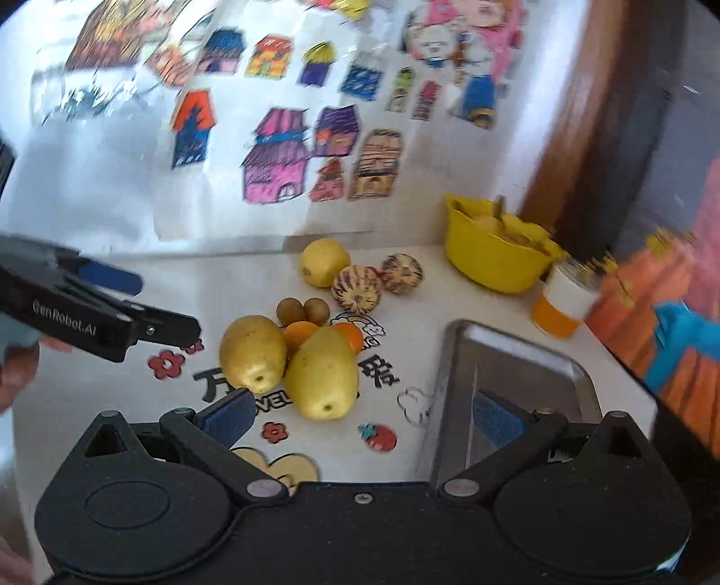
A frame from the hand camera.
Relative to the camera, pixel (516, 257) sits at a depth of seventeen inches.
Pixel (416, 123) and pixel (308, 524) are nineteen inches apart.
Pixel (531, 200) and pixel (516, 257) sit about eight inches from each other.
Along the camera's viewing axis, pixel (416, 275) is sixteen inches out.
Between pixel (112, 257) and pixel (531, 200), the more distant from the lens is pixel (531, 200).
